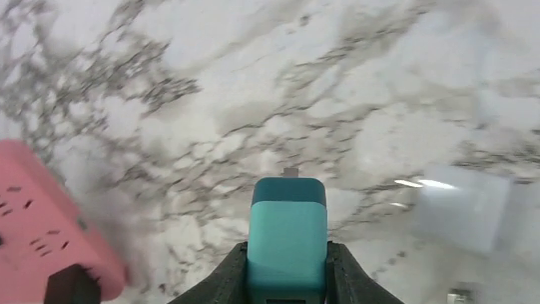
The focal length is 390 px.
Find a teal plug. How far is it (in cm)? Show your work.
Pixel: (289, 228)
Edges: (247, 253), (325, 255)
Size in pixels = √((325 - 247)² + (255 - 253)²) = 78 px
Real size ≈ 2.5 cm
Depth = focal length · real size / size in pixels = 390 · 2.5 / 78 = 12.5 cm
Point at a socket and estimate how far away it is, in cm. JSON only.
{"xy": [41, 230], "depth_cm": 28.7}
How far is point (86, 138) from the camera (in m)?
0.388
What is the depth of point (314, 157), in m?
0.263
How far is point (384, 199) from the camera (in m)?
0.239
